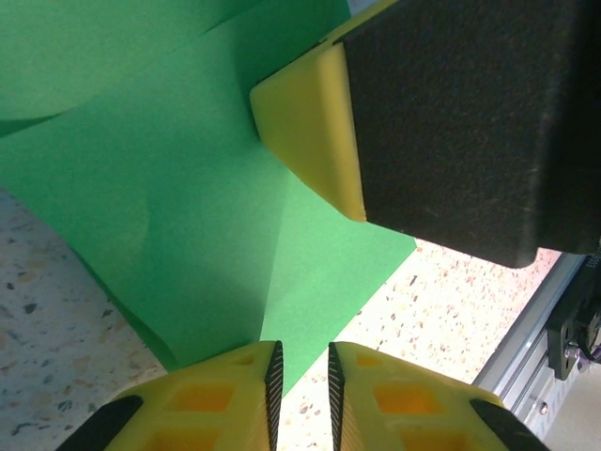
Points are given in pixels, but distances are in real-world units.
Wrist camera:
distance the point at 40,329 and the point at 150,209
Roughly is fine. Write numbers in words.
three centimetres

Measure the straight-line distance from the point at 273,64 to the point at 186,132. Roughly is fine. Write numbers in words.
three centimetres

distance from camera to the point at 56,313? Roughly is fine. Write numbers in words.
eight centimetres

Between the point at 186,132 and the point at 583,125, which is further from where the shot was taken?
the point at 186,132

Does the point at 28,370 lie farther from the camera than the point at 273,64? Reply YES or NO.
NO

